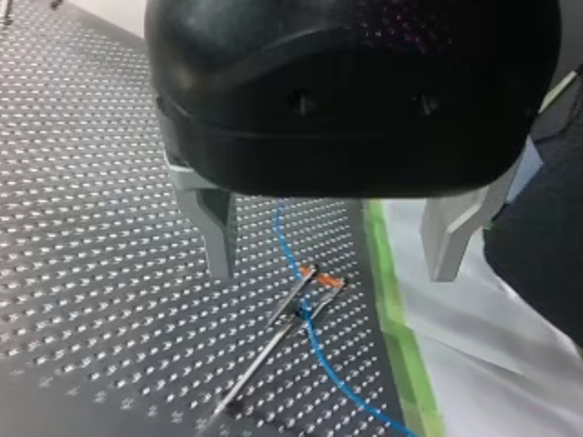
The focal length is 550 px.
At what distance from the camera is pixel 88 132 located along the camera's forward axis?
647 millimetres

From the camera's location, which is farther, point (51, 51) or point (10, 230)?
point (51, 51)

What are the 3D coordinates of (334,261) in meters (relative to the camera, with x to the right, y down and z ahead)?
(0.055, 0.055, 0.708)

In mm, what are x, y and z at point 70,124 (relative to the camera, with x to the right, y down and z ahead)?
(-253, -107, 639)

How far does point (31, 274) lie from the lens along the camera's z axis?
457mm

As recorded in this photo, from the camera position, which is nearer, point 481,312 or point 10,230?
point 10,230

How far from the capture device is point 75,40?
79.2 centimetres

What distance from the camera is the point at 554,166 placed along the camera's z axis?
38.09 inches

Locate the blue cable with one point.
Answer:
(288, 252)

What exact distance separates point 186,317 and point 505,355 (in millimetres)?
478

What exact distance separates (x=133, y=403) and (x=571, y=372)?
2.235 ft

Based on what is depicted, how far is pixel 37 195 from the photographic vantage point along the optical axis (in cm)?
52.8

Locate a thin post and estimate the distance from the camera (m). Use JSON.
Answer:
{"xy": [265, 352], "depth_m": 0.418}

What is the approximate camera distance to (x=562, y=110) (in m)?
1.35

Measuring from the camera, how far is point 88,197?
1.846 feet

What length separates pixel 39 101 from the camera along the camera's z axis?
643 millimetres

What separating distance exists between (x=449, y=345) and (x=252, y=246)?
28.4cm

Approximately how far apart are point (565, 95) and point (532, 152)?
15.6cm

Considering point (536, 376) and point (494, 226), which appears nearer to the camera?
point (536, 376)
